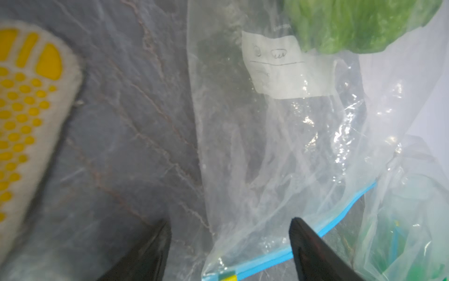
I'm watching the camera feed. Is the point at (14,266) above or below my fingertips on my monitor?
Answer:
below
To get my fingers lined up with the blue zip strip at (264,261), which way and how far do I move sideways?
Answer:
right by 3.4 cm
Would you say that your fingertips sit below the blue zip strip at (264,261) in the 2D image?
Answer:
no
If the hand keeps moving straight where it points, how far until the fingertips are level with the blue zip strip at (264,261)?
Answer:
about 1.8 cm
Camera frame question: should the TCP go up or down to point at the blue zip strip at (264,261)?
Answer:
down
